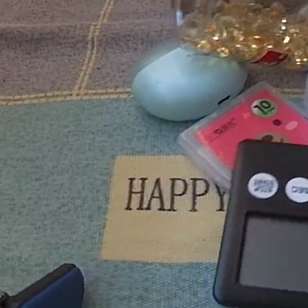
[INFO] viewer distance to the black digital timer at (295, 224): 14 cm
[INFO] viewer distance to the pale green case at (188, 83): 19 cm
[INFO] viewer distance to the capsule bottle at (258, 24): 17 cm
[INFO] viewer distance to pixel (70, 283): 13 cm
